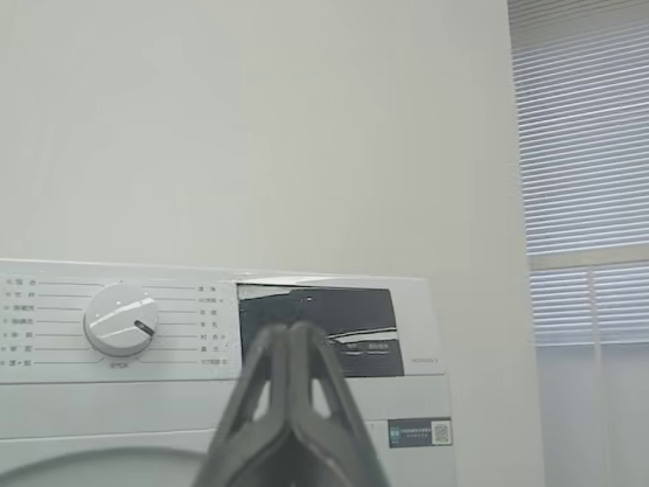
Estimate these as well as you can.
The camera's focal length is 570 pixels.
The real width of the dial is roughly 5.6 cm.
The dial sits 44.8 cm from the camera.
